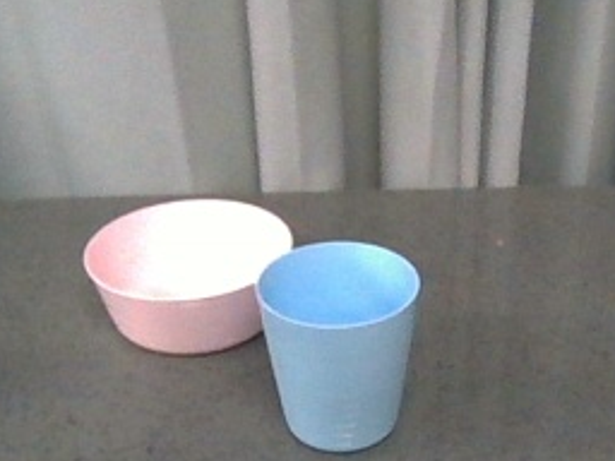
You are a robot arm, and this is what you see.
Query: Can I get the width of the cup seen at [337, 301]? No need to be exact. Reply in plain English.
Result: Roughly 6 cm.
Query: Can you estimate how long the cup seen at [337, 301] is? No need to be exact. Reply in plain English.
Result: It measures roughly 10 cm.
